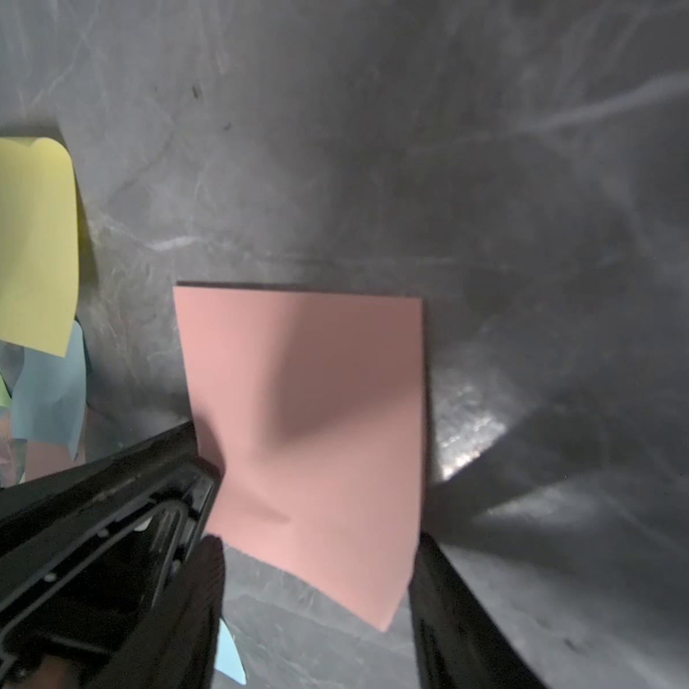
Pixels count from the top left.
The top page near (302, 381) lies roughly 0.04 m from the fingertips.
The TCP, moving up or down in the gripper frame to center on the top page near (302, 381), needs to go 0.03 m up.
